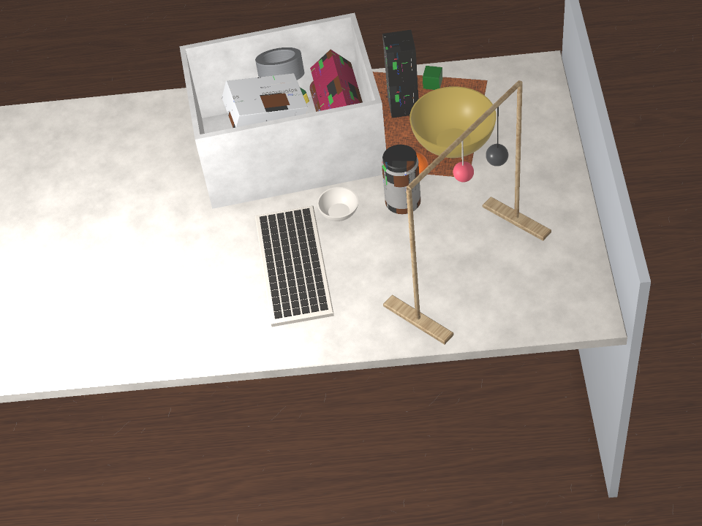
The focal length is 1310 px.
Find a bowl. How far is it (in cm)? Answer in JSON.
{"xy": [338, 204], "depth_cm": 287.3}
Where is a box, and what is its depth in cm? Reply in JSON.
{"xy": [262, 99], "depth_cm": 276.4}
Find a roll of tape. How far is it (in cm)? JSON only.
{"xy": [280, 62], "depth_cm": 286.5}
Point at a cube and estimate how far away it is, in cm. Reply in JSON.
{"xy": [432, 77], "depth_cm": 304.9}
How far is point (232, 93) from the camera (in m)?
2.75
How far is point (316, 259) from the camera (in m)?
2.76
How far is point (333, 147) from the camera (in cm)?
282.5
